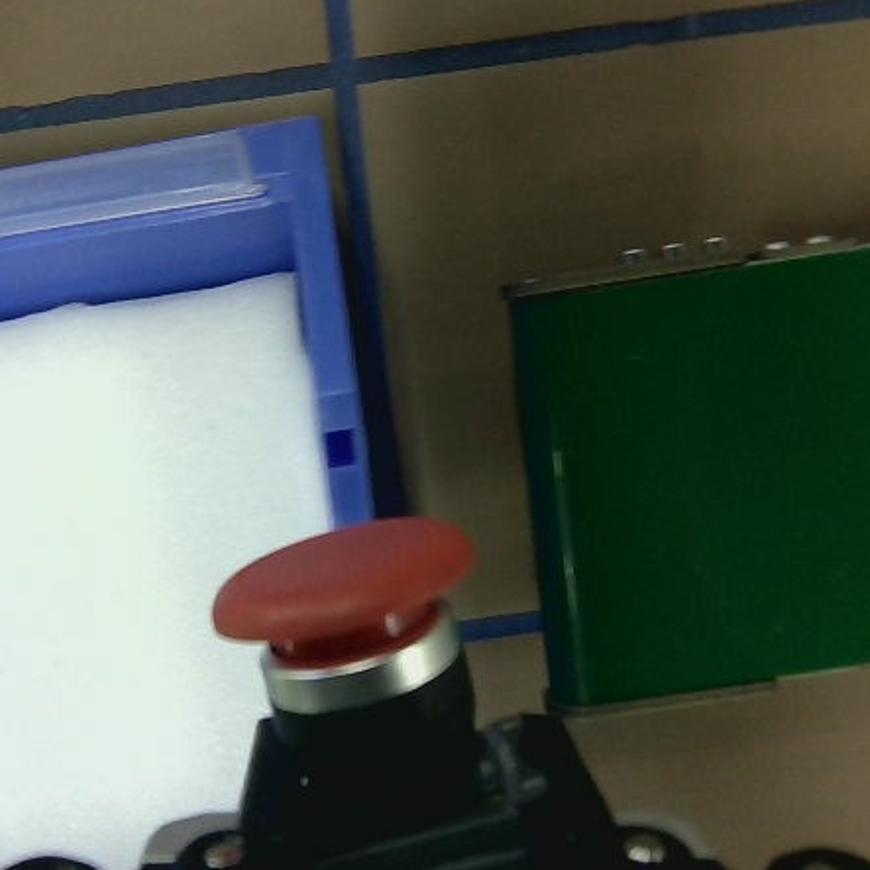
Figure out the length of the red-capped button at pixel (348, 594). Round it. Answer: Judging from the image, the red-capped button at pixel (348, 594) is about 4 cm long.
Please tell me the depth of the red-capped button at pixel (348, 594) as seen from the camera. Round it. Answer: Relative to the camera, the red-capped button at pixel (348, 594) sits at a depth of 14 cm.
